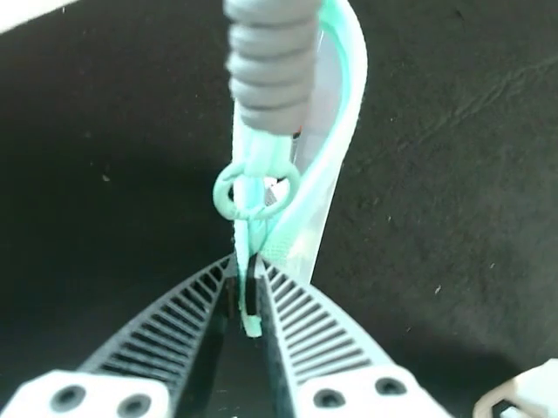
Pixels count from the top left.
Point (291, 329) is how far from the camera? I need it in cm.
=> 9.7
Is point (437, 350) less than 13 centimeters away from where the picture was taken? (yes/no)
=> no
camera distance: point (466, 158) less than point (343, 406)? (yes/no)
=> no
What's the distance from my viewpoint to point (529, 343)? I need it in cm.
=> 29.4
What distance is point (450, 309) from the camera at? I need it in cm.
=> 29.8
